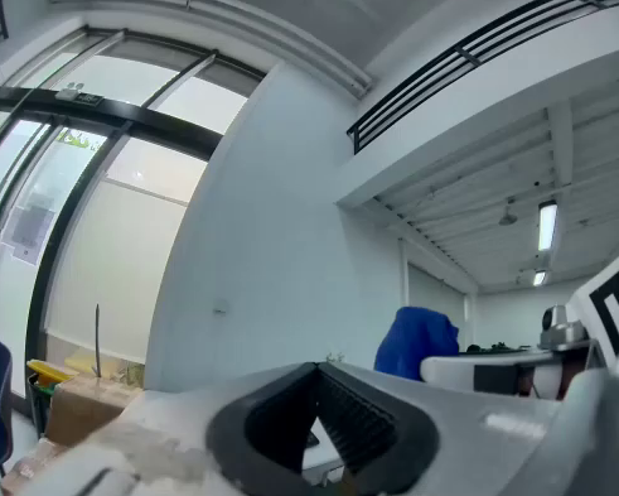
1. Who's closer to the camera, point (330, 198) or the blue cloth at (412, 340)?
the blue cloth at (412, 340)
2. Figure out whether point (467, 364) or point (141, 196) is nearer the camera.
point (467, 364)
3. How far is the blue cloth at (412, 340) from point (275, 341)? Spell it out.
one hundred twenty-one centimetres
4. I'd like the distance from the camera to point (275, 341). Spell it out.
one hundred sixteen centimetres
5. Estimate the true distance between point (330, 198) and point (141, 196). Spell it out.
one hundred sixty-seven centimetres
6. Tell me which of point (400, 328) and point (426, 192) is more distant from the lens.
point (426, 192)
